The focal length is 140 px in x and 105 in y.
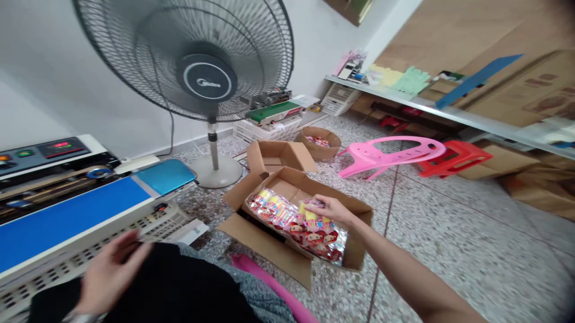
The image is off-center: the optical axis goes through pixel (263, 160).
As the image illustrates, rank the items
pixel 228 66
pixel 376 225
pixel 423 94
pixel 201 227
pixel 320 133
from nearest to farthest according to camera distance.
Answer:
1. pixel 228 66
2. pixel 201 227
3. pixel 376 225
4. pixel 320 133
5. pixel 423 94

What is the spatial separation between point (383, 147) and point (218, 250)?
7.876 ft

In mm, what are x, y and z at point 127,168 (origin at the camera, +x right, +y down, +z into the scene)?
(-453, 34, 471)

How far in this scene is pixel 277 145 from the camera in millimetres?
1150

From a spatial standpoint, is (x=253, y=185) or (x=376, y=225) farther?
(x=376, y=225)

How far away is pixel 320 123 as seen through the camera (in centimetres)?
205.7

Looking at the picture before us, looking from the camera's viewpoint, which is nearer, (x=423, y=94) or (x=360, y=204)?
(x=360, y=204)

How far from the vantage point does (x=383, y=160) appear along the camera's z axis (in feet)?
3.787

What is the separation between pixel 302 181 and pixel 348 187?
745mm

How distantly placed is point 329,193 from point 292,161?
56.3 centimetres

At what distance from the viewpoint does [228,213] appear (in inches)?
34.13

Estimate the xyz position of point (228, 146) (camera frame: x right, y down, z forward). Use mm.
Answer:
(-324, -166, 1297)

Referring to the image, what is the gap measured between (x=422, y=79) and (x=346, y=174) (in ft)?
7.033

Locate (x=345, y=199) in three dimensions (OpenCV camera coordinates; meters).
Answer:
(0.368, 0.236, 0.638)

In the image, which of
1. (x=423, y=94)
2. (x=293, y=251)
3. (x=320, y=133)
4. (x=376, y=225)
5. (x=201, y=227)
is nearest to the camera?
(x=293, y=251)

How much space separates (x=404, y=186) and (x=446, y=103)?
137.8 centimetres

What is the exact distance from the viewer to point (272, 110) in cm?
121.8

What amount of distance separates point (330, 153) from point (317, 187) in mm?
700

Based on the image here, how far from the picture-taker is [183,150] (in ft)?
3.790

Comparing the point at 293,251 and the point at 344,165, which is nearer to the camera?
the point at 293,251

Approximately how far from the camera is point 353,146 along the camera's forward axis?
48.54 inches

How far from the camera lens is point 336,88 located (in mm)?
2075

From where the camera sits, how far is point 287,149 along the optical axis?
118.9cm
